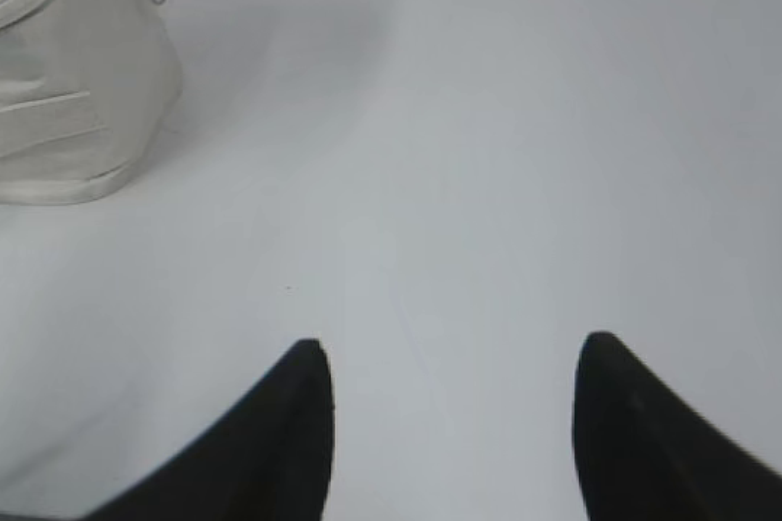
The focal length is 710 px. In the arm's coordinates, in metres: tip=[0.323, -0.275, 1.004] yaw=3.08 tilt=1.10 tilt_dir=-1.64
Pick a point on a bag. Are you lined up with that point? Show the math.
Bag: pixel (68, 83)
Where the gripper would land if lowered straight down: below the picture
Gap right in the picture ~ -0.190 m
Gap up in the picture ~ 0.240 m
Picture right, in the arm's axes = (cos(yaw), sin(yaw)) = (cos(3.08), sin(3.08)) = (-0.998, 0.062)
Picture up, in the arm's axes = (-sin(yaw), cos(yaw)) = (-0.062, -0.998)
Move = gap right * picture right + gap up * picture up = -0.190 * (-0.998, 0.062) + 0.240 * (-0.062, -0.998) = (0.175, -0.251) m
Goal = tip + move = (0.323, -0.275) + (0.175, -0.251) = (0.498, -0.526) m
Length of the move = sqrt(0.175**2 + (-0.251)**2) = 0.306 m
Lined up (within 0.02 m)? 0.306 >= 0.02, so no
